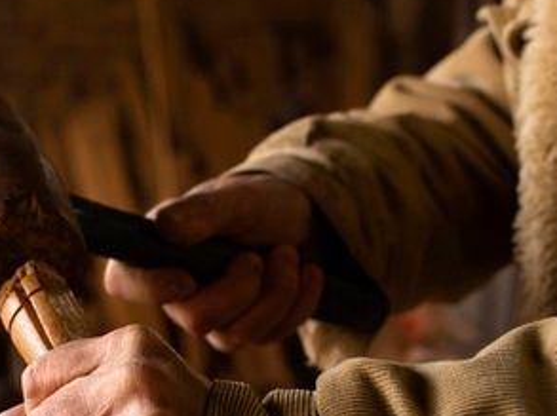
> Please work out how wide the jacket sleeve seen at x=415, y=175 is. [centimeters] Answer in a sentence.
I'd estimate 14 centimetres.
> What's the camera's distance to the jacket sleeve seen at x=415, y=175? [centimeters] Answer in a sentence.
The camera is 128 centimetres from the jacket sleeve seen at x=415, y=175.
